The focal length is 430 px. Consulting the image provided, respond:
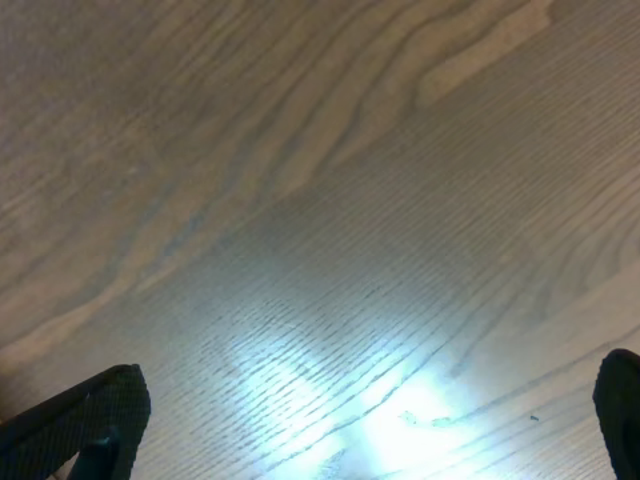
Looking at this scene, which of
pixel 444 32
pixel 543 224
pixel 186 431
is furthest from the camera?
pixel 186 431

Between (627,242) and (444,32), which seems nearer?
(444,32)

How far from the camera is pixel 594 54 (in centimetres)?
26.8

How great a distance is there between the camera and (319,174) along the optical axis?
28.0 centimetres

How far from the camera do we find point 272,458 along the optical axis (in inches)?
12.75

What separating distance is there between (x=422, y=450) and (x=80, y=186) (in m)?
0.303

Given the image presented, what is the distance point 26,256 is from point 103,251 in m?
0.047

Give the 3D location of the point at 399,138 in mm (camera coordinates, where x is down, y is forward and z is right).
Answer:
(-66, 277, 52)

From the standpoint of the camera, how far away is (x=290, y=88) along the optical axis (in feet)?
0.883

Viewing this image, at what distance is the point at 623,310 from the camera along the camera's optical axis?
0.307 metres

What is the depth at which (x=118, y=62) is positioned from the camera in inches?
10.40

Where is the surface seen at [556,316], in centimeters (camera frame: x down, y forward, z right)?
(5.7, 30.7, 17.6)

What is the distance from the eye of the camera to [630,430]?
7.7 cm

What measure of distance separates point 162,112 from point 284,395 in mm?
206

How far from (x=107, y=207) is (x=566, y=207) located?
30.5cm

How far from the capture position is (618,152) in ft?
0.925

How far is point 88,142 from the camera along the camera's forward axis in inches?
10.77

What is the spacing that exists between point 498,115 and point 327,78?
0.374ft

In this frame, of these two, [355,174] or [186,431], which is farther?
[186,431]

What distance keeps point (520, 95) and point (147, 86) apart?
0.770 ft

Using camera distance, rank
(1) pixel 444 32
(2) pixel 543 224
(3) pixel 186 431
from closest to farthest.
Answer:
(1) pixel 444 32 → (2) pixel 543 224 → (3) pixel 186 431

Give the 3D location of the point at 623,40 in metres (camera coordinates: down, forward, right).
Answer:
(-0.132, 0.266, 0.200)

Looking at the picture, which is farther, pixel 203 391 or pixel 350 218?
pixel 203 391
